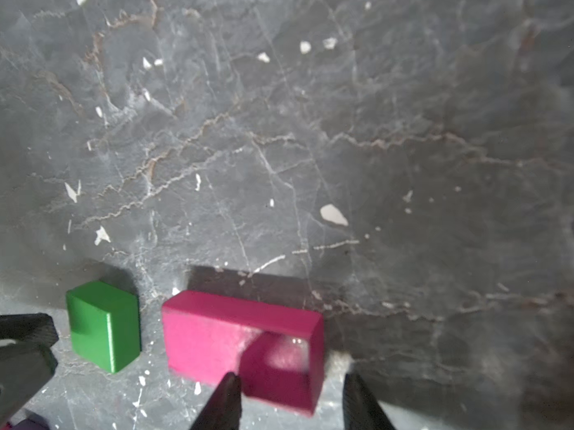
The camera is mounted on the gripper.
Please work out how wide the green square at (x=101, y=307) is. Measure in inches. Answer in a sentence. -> I'd estimate 1.3 in.
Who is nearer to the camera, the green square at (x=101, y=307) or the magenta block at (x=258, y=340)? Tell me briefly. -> the magenta block
